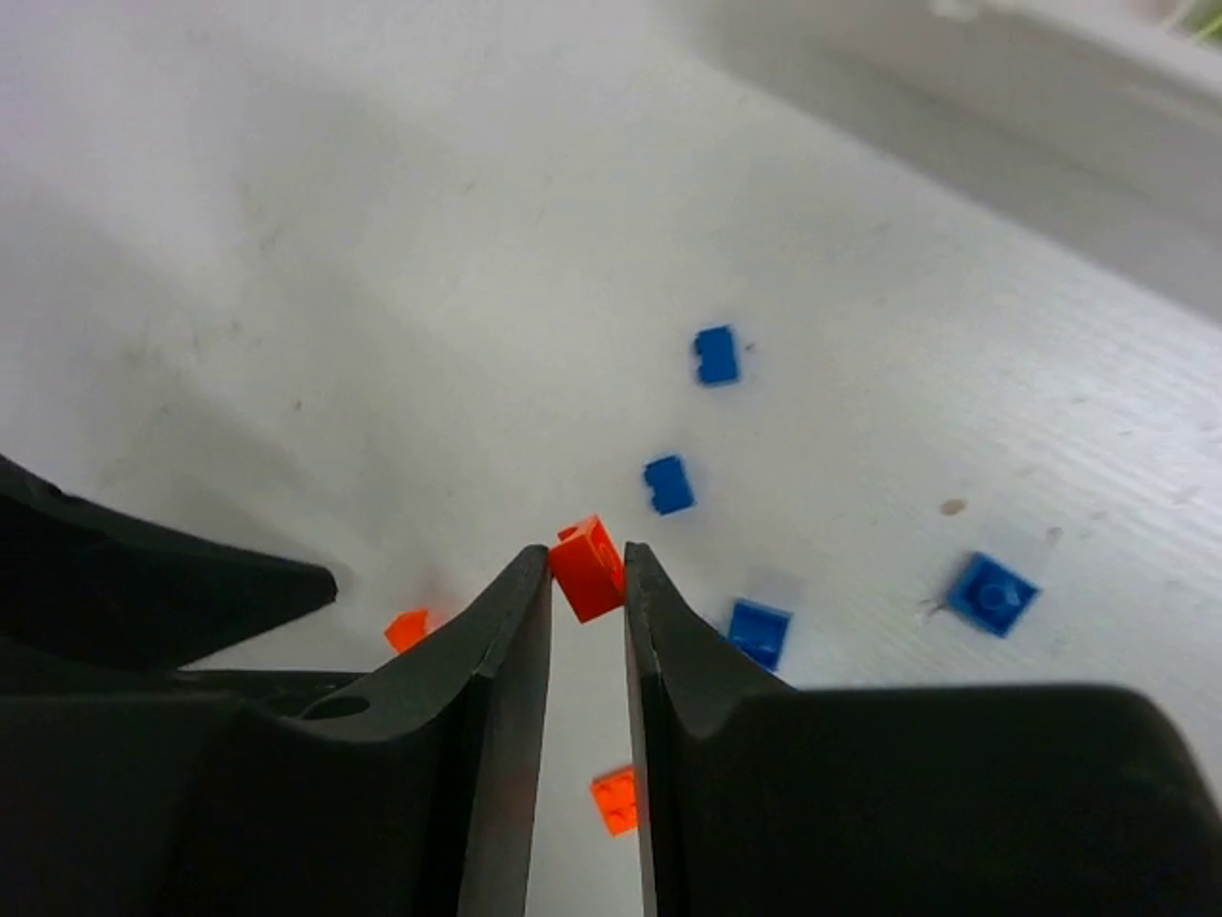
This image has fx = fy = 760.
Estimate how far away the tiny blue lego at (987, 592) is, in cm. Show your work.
True size ≈ 1.7 cm
Opposite edges: (960, 575), (1019, 613)
Apparent size = √((1019 − 960)² + (613 − 575)²) = 70 px
Depth = focal length × true size ÷ apparent size = 760 × 1.7 ÷ 70 = 18.5 cm
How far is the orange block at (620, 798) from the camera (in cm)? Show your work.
True size ≈ 1.7 cm
Opposite edges: (610, 773), (632, 828)
Apparent size = √((632 − 610)² + (828 − 773)²) = 59 px
Depth = focal length × true size ÷ apparent size = 760 × 1.7 ÷ 59 = 21.9 cm
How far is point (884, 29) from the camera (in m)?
0.18
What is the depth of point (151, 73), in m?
0.30
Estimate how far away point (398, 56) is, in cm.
26.2
